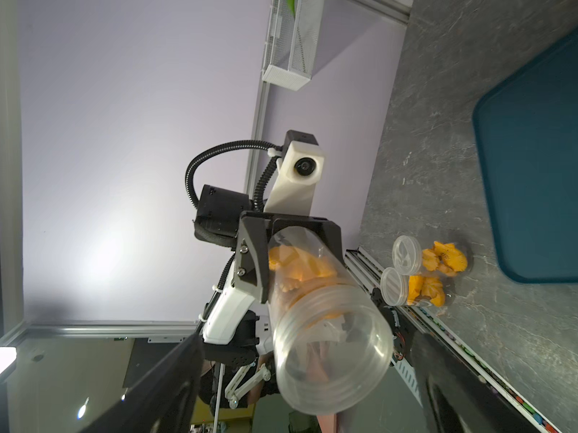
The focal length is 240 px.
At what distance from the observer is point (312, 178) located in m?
0.23

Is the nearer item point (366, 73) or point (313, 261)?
point (313, 261)

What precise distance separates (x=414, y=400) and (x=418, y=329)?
0.13m

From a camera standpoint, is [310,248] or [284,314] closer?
[284,314]

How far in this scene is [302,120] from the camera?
713 millimetres

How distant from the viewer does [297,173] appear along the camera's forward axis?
0.745ft

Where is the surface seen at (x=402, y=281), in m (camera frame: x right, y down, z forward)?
(0.199, 0.106, 0.409)

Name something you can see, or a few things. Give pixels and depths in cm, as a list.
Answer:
- cookies [300,265]: 16.9 cm
- jar [334,349]: 12.5 cm

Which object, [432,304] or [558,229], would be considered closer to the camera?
[558,229]

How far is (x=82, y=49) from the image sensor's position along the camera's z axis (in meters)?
0.61

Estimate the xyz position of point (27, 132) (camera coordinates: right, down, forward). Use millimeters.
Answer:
(-626, -190, 635)

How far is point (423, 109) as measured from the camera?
0.56m

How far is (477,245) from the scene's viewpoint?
1.314 ft

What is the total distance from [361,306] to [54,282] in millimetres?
901

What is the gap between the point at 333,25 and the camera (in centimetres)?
66.9

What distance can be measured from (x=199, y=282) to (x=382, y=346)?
2.422 feet

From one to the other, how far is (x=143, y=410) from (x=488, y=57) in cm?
62.0

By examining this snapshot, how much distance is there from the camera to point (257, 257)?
0.20 m
